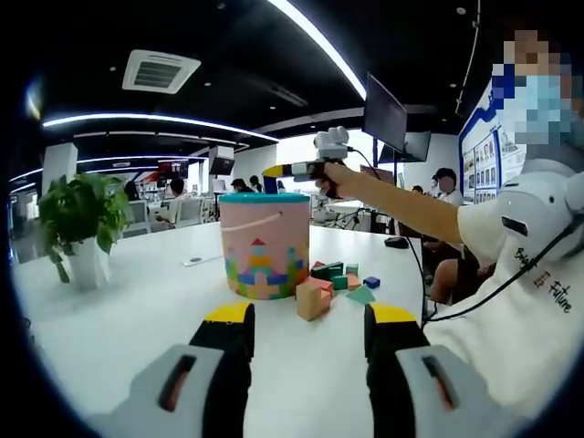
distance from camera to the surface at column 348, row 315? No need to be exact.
About 0.31 m.
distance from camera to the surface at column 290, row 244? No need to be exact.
About 0.35 m.
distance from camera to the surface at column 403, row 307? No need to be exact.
About 0.31 m.
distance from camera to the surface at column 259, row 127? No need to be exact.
About 4.92 m.
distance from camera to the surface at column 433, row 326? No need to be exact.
About 0.24 m.
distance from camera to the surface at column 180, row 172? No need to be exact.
About 2.87 m.
